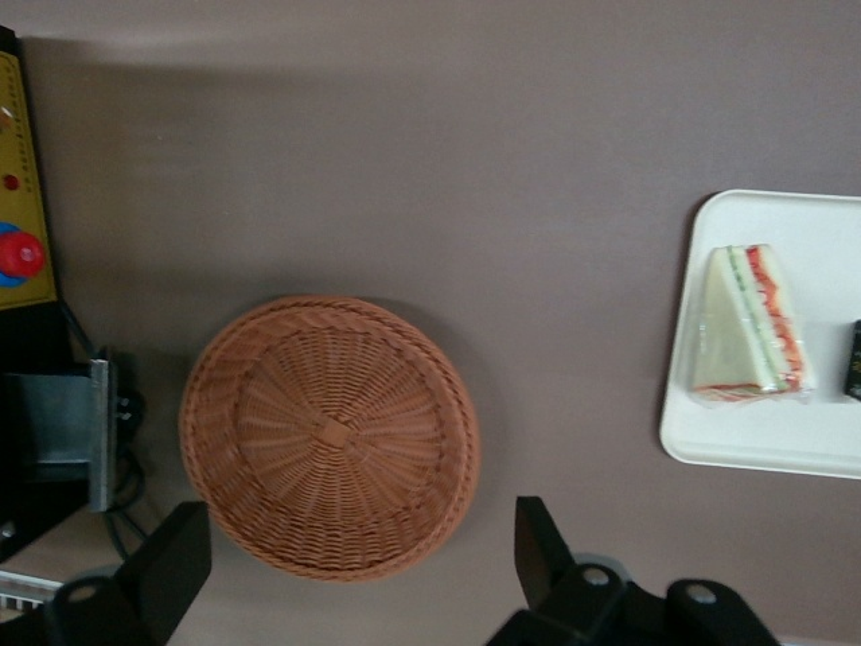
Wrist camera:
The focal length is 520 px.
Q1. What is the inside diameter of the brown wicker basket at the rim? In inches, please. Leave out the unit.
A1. 10.7

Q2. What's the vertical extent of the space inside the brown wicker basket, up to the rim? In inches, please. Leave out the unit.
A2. 1.8

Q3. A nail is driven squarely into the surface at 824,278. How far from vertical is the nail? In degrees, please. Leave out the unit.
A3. 0

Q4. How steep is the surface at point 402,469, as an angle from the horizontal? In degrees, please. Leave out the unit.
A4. 1

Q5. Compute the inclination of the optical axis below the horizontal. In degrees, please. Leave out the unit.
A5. 78

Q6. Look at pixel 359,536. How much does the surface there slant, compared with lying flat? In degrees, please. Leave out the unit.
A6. 49

